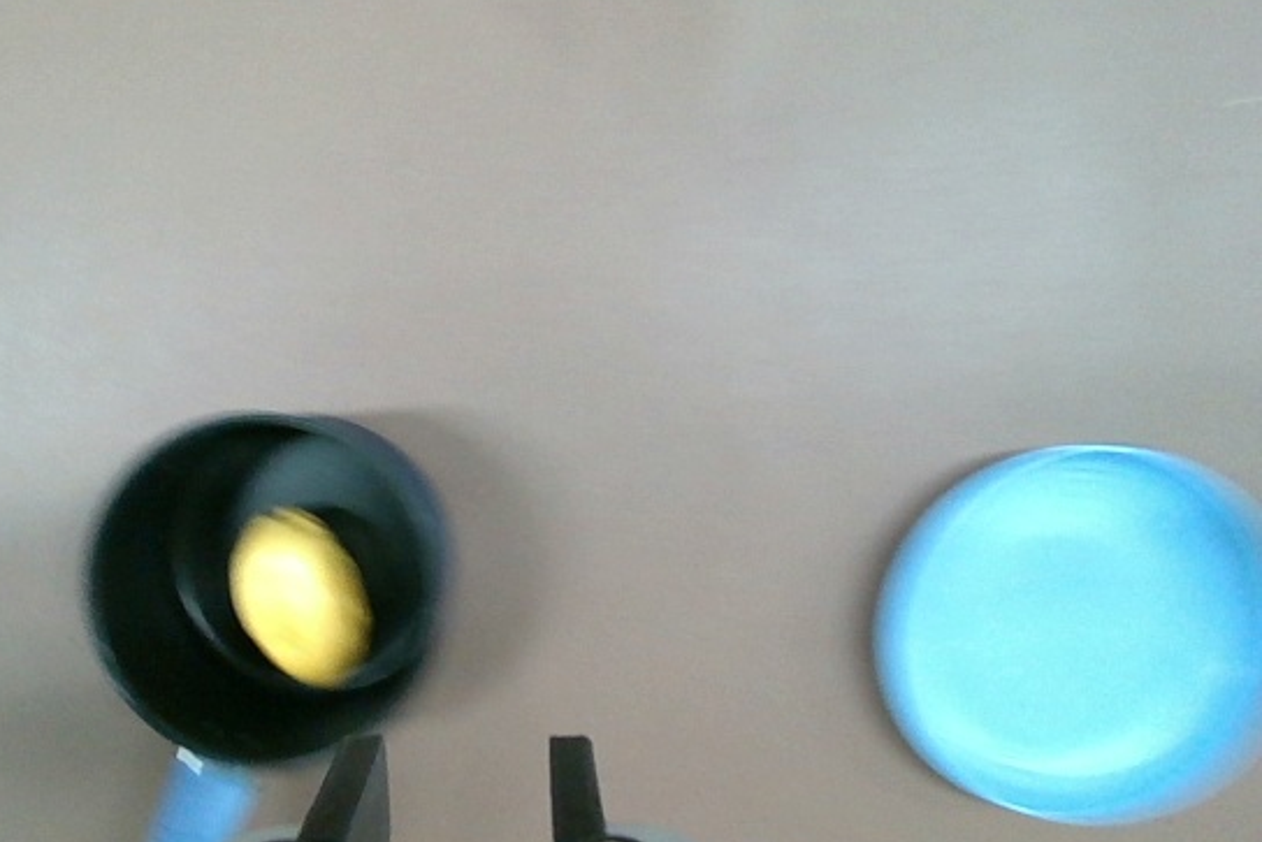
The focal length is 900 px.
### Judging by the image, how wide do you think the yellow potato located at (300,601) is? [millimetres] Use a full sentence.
The span of the yellow potato located at (300,601) from edge to edge is 60 mm.

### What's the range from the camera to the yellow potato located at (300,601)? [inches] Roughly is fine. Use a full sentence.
The distance between the lens and the yellow potato located at (300,601) is 17 in.

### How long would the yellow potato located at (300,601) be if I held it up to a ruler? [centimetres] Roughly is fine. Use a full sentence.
In the real world, the longest dimension of the yellow potato located at (300,601) is about 9 cm.

